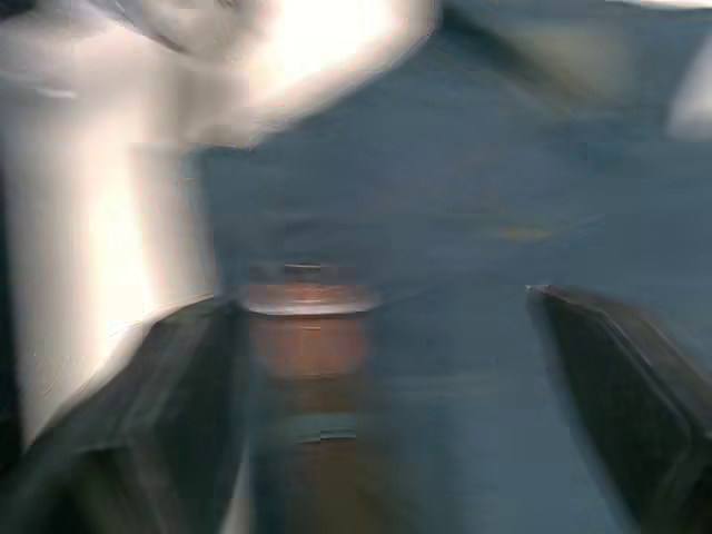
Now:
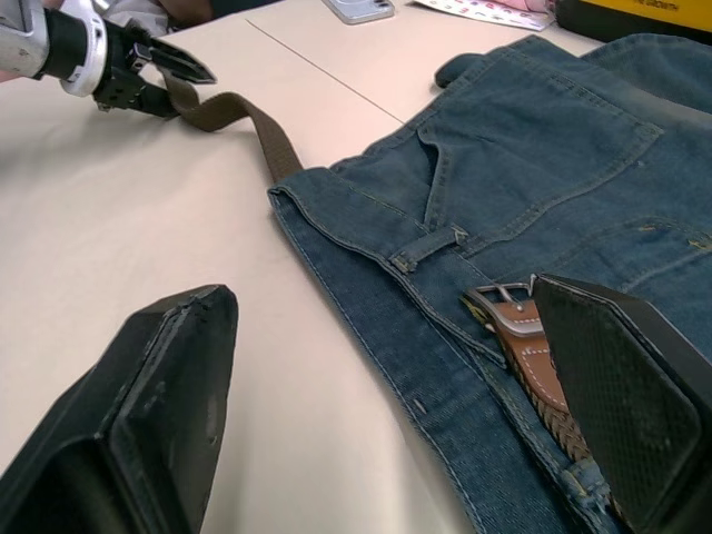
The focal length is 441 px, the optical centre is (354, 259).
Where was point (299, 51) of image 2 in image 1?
out of view
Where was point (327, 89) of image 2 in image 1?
out of view
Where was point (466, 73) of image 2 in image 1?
out of view
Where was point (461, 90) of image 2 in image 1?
out of view
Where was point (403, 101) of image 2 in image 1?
out of view
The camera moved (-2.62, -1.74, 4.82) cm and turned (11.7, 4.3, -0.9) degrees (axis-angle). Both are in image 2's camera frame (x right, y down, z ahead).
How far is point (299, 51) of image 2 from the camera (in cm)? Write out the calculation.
In image 1: out of view, so can't triangulate
Depth by eye ≈ 53.0 cm
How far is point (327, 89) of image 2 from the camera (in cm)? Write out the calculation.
In image 1: out of view, so can't triangulate
Depth by eye ≈ 45.1 cm
